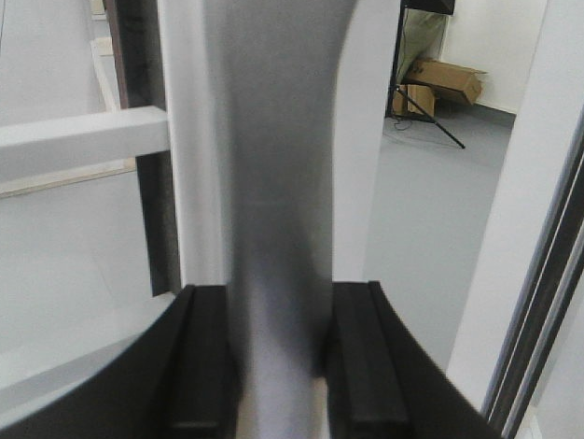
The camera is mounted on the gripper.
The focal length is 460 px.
* **d(the surface at (233, 33), the grey pull handle near (274, 162)):** 2.5 centimeters
* **depth at the grey pull handle near (274, 162):** 9.0 centimeters
* **the surface at (430, 406) camera range:** 7.4 centimeters
* **3D dist the surface at (370, 311) to the surface at (275, 266):** 2.2 centimeters
* **the surface at (233, 33) range from camera:** 7.9 centimeters
* **closest to lens, the surface at (523, 284) or the surface at (370, 311):** the surface at (370, 311)
